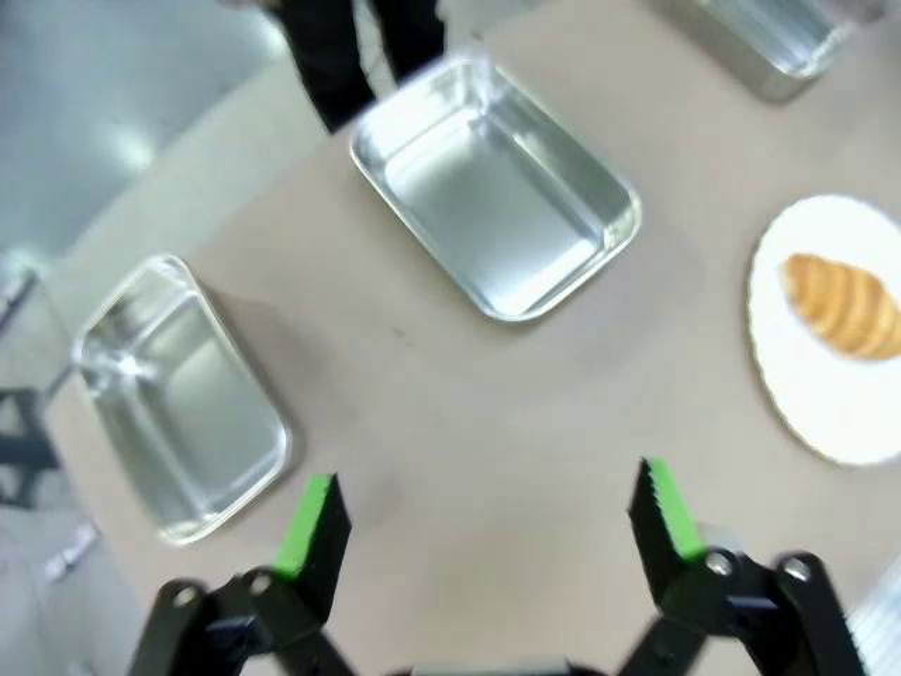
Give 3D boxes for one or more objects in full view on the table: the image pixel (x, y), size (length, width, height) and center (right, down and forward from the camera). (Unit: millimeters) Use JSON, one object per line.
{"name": "rectangular metal tray", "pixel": [196, 435], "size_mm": [187, 124, 50], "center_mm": [-202, 45, 338]}
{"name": "rectangular metal tray", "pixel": [518, 213], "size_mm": [183, 126, 50], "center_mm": [28, -108, 348]}

